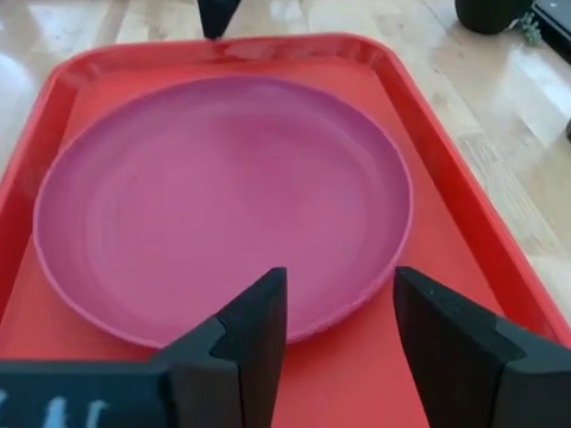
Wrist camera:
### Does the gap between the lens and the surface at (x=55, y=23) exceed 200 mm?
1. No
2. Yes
2.

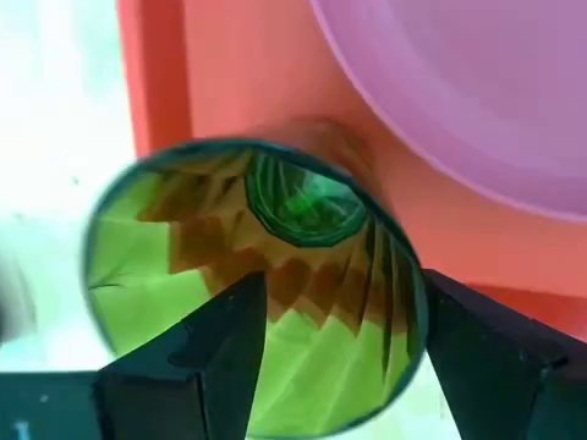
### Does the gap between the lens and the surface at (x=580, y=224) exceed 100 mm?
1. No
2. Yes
2.

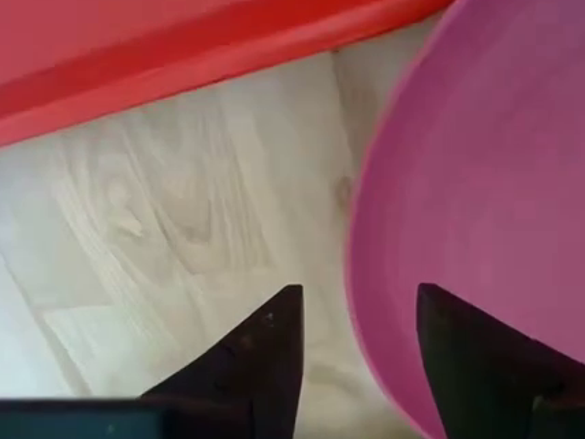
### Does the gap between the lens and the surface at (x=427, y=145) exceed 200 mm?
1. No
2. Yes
1.

